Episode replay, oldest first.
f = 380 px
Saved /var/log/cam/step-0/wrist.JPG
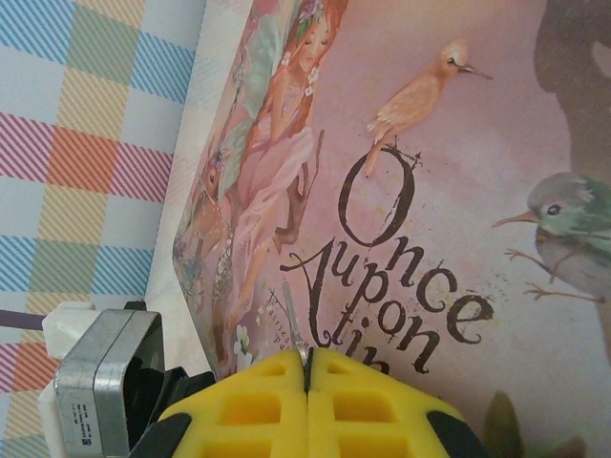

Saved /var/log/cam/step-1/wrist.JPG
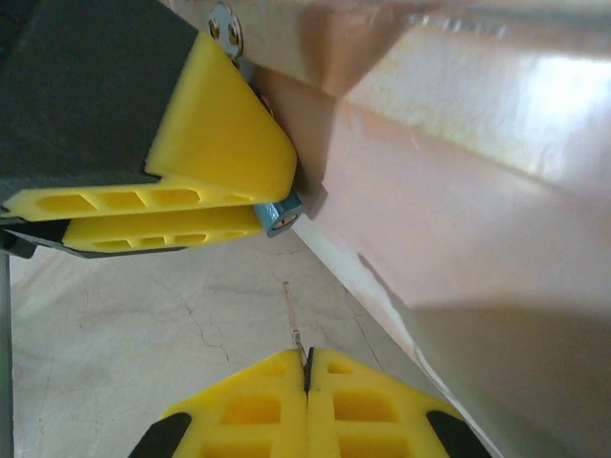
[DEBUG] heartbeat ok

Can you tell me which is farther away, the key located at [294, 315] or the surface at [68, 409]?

The surface at [68, 409].

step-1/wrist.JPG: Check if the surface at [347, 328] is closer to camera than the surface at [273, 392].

No.

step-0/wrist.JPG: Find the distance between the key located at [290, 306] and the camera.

Approx. 12.2 centimeters.

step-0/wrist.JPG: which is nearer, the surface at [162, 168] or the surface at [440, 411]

The surface at [440, 411].

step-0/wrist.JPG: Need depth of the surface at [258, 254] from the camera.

Approx. 14.4 centimeters.

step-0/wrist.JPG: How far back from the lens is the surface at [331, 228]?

Approx. 10.7 centimeters.

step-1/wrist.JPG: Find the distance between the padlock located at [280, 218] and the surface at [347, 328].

Approx. 9.8 centimeters.

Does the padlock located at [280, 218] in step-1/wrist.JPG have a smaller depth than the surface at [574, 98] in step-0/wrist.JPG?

No.

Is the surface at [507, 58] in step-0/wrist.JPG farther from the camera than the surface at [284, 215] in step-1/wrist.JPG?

No.

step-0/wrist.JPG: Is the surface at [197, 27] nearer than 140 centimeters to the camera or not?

Yes.

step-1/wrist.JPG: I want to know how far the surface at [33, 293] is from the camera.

Approx. 36.8 centimeters.

